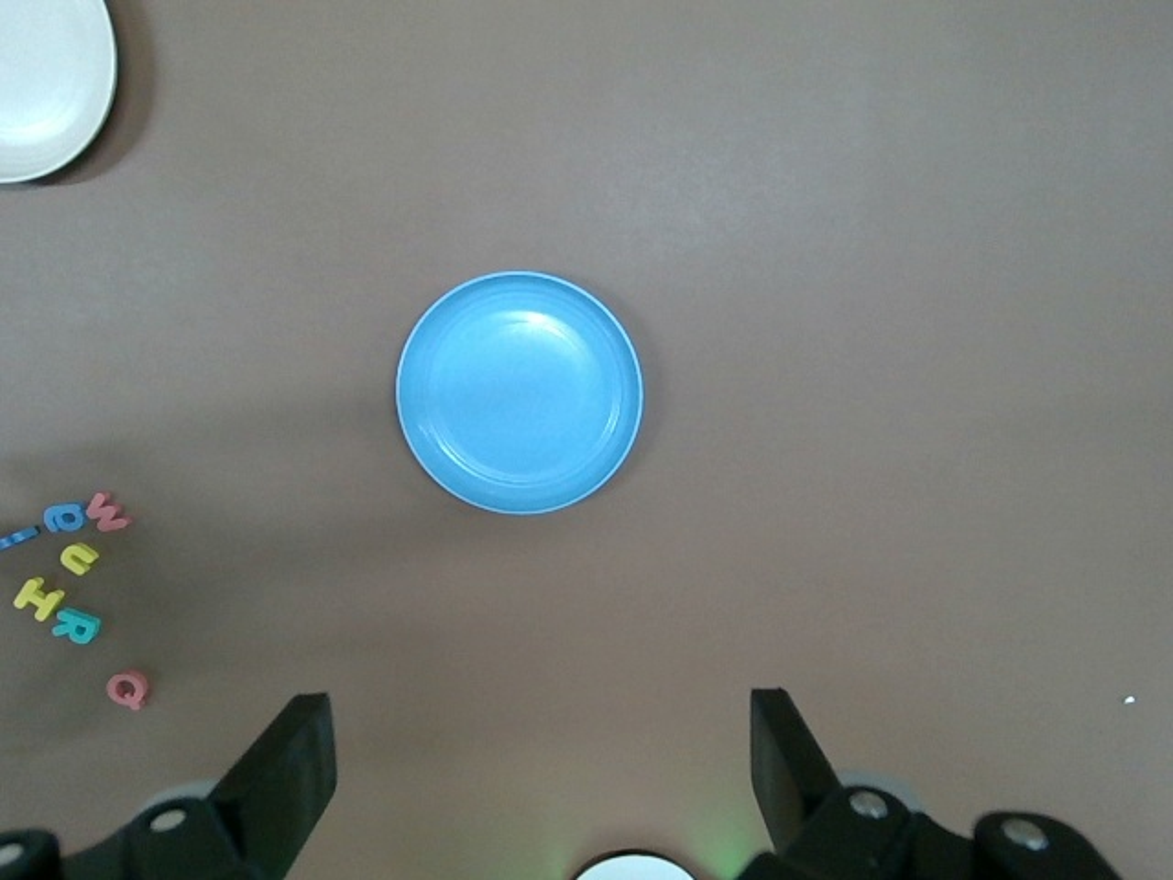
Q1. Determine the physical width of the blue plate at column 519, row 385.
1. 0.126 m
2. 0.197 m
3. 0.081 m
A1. 2. 0.197 m

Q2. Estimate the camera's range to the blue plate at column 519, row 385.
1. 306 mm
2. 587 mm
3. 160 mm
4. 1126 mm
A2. 2. 587 mm

